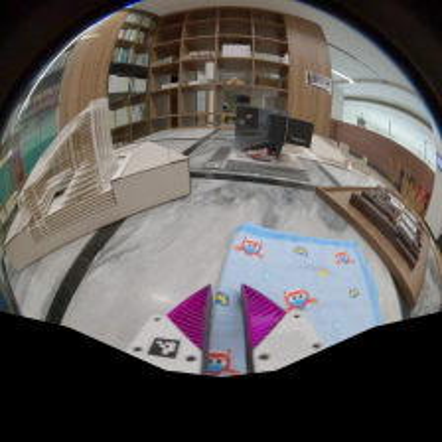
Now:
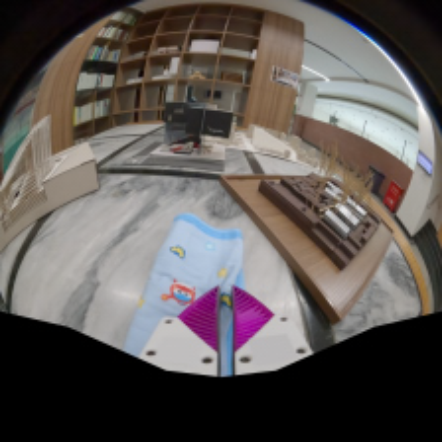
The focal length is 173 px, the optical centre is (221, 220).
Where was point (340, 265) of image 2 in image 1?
[411, 266]
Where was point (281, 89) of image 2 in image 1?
[317, 94]
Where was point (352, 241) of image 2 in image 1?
[415, 246]
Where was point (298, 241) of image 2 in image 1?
[388, 248]
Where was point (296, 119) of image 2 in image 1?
[329, 123]
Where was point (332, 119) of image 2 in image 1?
[360, 121]
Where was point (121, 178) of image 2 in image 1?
[211, 183]
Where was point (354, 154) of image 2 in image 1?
[385, 158]
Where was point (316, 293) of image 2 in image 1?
[405, 286]
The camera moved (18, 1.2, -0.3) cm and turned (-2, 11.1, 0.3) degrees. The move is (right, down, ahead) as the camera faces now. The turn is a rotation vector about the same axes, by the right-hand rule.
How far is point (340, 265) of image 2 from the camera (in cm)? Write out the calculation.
Match in image 1: (411, 266)
Lens distortion: too large to triangulate
Depth by eye ≈ 26.1 cm
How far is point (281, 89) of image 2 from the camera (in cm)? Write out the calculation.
Match in image 1: (317, 94)
Lens distortion: too large to triangulate
Depth by eye ≈ 189.2 cm
